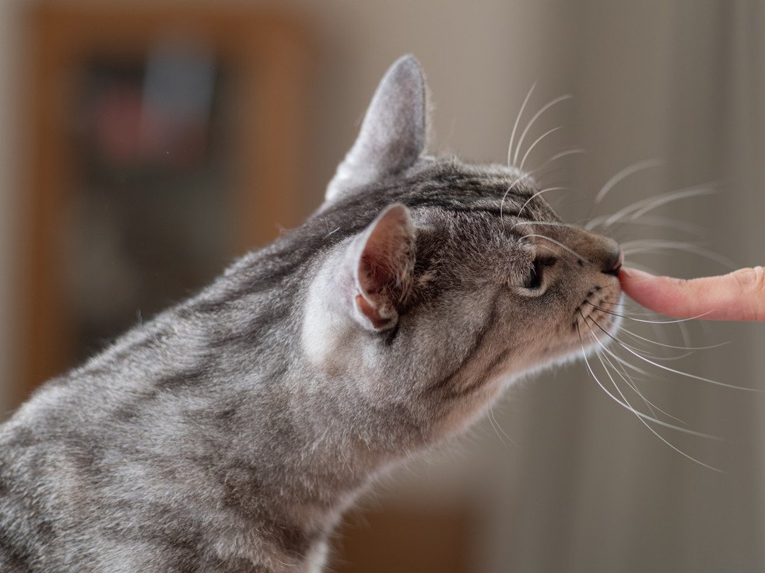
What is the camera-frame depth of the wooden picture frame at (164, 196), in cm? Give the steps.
Edges: (40, 0), (40, 383)
Actual size across the line of sight ≈ 22.7 cm
Size in pixels = 383 - 0 = 383 px
Focal length ≈ 2320 px
Distance from the camera = focal length · actual size / size in pixels = 2320 · 22.7 / 383 = 137.5 cm
